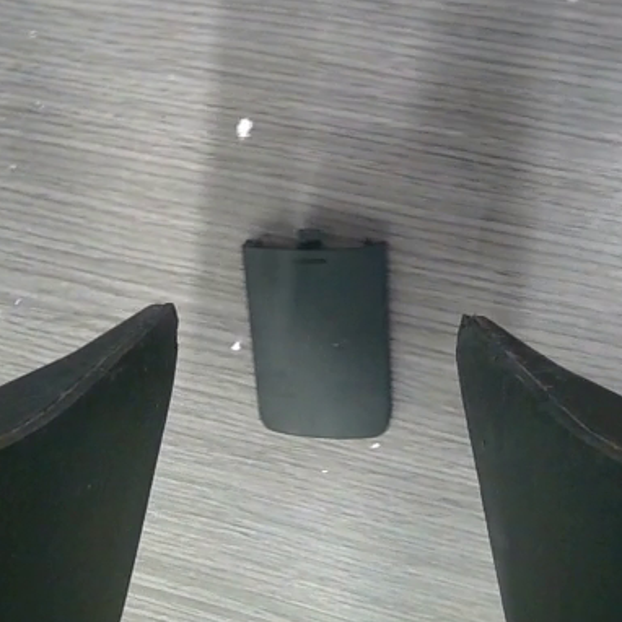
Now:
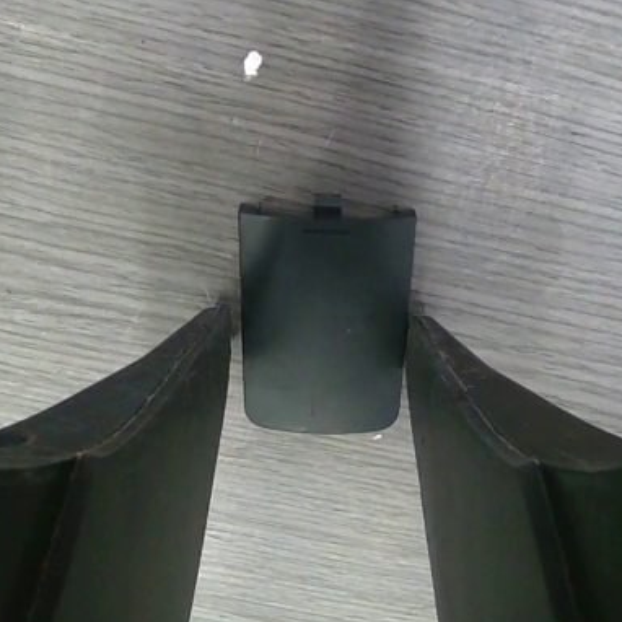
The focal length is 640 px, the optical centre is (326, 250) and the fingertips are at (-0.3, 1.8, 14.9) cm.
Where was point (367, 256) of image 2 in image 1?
[344, 280]
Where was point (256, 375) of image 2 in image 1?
[265, 384]
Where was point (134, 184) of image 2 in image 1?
[163, 227]
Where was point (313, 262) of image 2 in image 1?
[299, 286]
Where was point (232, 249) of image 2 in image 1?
[240, 277]
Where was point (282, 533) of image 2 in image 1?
[301, 534]
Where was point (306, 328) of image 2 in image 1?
[301, 343]
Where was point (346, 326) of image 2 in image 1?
[333, 341]
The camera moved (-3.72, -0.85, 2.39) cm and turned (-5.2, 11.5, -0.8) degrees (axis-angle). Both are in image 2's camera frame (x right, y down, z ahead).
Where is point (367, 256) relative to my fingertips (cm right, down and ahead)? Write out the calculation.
Same point in image 1: (344, 280)
Lens distortion: small
Without the rotation = (344, 280) rotated by (5.2, -11.5, 0.8) degrees = (214, 221)
Parallax in x = 214 - 367 = -153 px
Pixels from centre = 214 - 326 = -112 px
Depth = (focal length * move right - pixels from centre * move ahead) / parallax = (640 * (-3.72) - (-112) * 2.39) / (-153) = (-2380.8 - (-267.68)) / (-153) = -2113.12 / (-153) = 13.8 cm
Right of the camera = (x - centre x) * depth / focal length = (367 - 326) * 13.8 / 640 = 0.9 cm
Down from the camera = (y - centre y) * depth / focal length = (256 - 250) * 13.8 / 640 = 0.1 cm
From the fingertips = (right, down, depth) - fingertips = (0.9, 0.1, 13.8) - (-0.3, 1.8, 14.9) = (1.2, -1.7, -1.1) cm
Between the fingers? no
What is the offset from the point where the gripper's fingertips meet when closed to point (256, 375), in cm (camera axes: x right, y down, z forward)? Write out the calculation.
Same point in image 1: (265, 384)
Lens distortion: small
Without the rotation = (265, 384) rotated by (5.2, -11.5, 0.8) degrees = (131, 327)
Parallax in x = 131 - 256 = -125 px
Pixels from centre = 131 - 326 = -195 px
Depth = (focal length * move right - pixels from centre * move ahead) / parallax = (640 * (-3.72) - (-195) * 2.39) / (-125) = (-2380.8 - (-466.05)) / (-125) = -1914.75 / (-125) = 15.3 cm
Right of the camera = (x - centre x) * depth / focal length = (256 - 326) * 15.3 / 640 = -1.7 cm
Down from the camera = (y - centre y) * depth / focal length = (375 - 250) * 15.3 / 640 = 3.0 cm
From the fingertips = (right, down, depth) - fingertips = (-1.7, 3.0, 15.3) - (-0.3, 1.8, 14.9) = (-1.4, 1.2, 0.4) cm
Between the fingers? maybe
